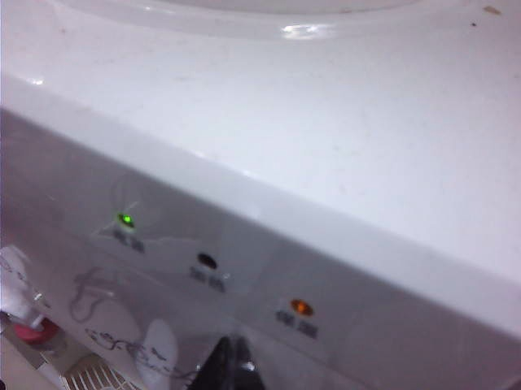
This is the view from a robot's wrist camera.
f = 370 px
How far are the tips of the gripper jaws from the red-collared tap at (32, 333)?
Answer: The straight-line distance between the gripper tips and the red-collared tap at (32, 333) is 20.3 centimeters.
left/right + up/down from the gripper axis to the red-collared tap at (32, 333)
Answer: To line the gripper up with the red-collared tap at (32, 333) in its own frame, it should move 14.0 centimeters left and 11.7 centimeters down.
